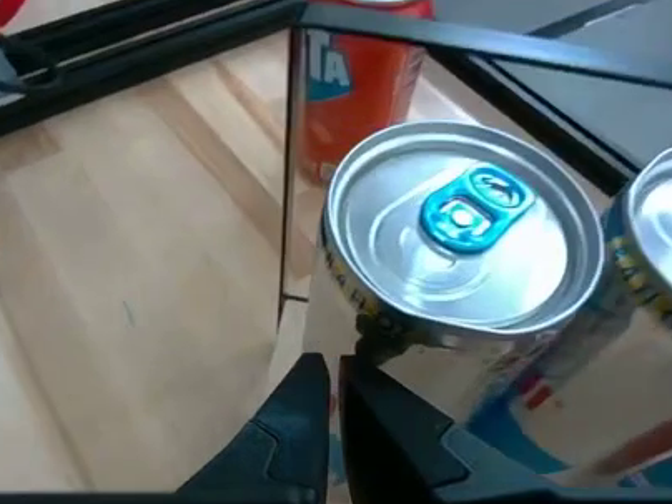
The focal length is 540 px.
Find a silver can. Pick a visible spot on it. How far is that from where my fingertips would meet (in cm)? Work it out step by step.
Where the fingertips would meet: at (345, 382), depth ≈ 10.9 cm
Silver can: at (463, 245), depth ≈ 10.1 cm
Ahead = object depth − fingertip depth = 10.1 − 10.9 = -0.8 cm
Right of the fingertips ≈ 2.1 cm
Down from the fingertips ≈ -2.7 cm
Straight-line distance = √(ahead² + right² + down²) = √((-0.8)² + 2.1² + (-2.7)²) = 3.5 cm
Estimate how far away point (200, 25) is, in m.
0.407
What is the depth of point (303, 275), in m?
0.306
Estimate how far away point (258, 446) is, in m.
0.068
